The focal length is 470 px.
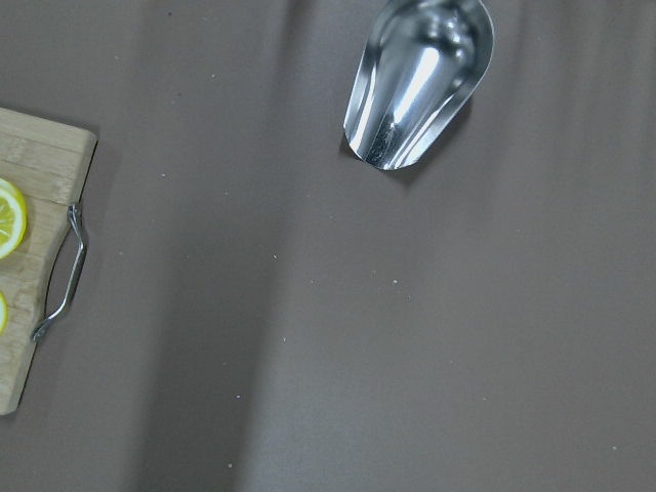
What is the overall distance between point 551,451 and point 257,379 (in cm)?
24.9

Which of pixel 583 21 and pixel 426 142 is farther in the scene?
pixel 583 21

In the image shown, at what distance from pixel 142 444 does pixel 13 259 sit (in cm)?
18.2

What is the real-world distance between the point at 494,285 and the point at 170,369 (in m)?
0.279

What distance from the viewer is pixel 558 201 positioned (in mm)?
403

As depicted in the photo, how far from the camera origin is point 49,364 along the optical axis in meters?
0.393

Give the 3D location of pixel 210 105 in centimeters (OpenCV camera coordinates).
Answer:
(-10.2, -12.0, 40.8)

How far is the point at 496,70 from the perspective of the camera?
411 mm

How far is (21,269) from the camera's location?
381mm

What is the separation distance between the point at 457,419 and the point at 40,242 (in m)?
0.370

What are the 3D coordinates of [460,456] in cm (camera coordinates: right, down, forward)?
(10.8, 17.4, 38.8)

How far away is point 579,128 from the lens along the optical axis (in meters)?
0.407

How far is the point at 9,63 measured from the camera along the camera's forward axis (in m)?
0.410

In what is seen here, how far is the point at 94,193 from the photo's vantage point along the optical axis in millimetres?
403

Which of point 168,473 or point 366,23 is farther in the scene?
point 366,23

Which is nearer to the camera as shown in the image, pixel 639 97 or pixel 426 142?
pixel 426 142

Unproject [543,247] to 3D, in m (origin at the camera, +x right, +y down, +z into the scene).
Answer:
(0.181, 0.003, 0.400)

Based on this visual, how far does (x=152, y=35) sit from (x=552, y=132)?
0.357m

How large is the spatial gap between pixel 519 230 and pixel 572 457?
192 mm

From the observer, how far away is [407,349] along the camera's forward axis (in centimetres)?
39.4

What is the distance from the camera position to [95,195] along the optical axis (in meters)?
0.402
